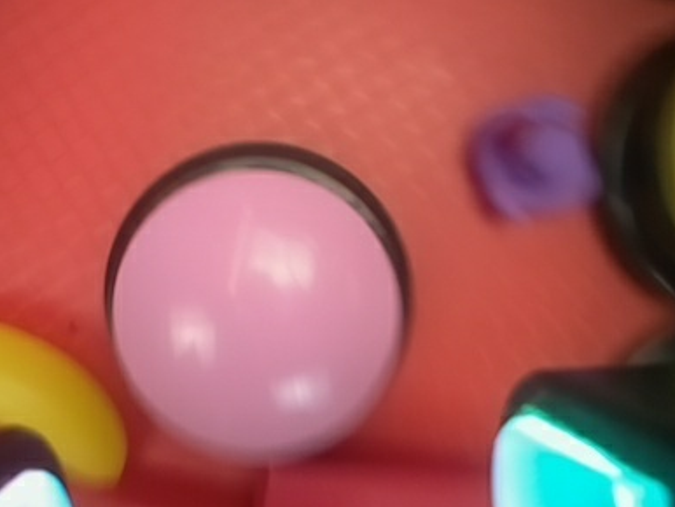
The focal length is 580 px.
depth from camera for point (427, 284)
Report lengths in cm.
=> around 17.4 cm
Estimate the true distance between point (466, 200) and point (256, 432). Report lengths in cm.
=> around 9.0 cm
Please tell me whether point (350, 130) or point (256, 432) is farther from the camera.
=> point (350, 130)
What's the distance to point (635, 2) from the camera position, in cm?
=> around 17.7 cm
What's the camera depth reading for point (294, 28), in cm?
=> around 16.6 cm
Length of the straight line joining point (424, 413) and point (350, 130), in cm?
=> around 8.7 cm
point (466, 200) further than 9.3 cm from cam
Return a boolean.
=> true
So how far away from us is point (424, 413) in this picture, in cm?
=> around 17.6 cm
